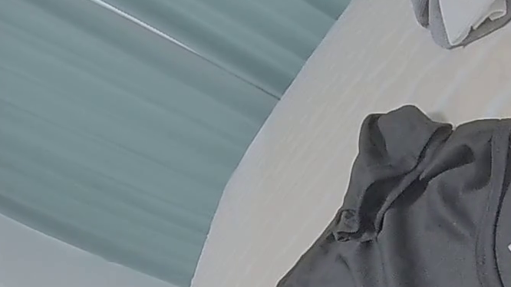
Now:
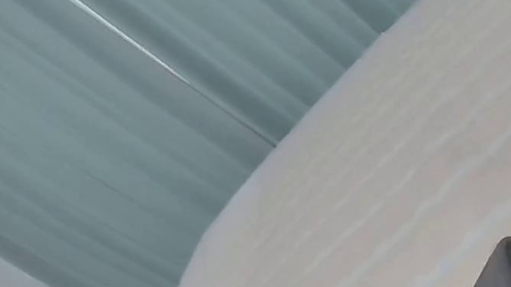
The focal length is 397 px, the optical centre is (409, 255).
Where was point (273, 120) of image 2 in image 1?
[277, 77]
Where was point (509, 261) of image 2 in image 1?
[369, 125]
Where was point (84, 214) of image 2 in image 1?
[116, 182]
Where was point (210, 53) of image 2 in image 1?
[214, 23]
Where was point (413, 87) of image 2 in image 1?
[370, 35]
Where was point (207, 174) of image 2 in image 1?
[224, 132]
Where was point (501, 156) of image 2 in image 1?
[401, 75]
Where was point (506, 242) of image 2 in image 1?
[370, 117]
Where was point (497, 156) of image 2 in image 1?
[400, 75]
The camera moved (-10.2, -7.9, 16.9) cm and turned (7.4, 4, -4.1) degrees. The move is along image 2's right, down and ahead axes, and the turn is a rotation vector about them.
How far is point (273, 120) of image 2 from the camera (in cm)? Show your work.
Match in image 1: (277, 77)
Lens distortion: too large to triangulate
Estimated depth ≈ 145.4 cm
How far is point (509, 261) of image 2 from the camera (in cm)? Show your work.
Match in image 1: (369, 125)
Lens distortion: small
With the camera's turn undone = (369, 125) rotated by (-7.4, -4, 4.1) degrees = (350, 175)
Shift in x = 350 − 509 = -159 px
Pixels from centre = 350 − 409 = -59 px
Depth = (focal length × move right − pixels from centre × move ahead) / shift = (397 × (-10.2) − (-59) × 16.9) / (-159) = (-4049.4 − (-997.1)) / (-159) = -3052.3 / (-159) = 19.2 cm
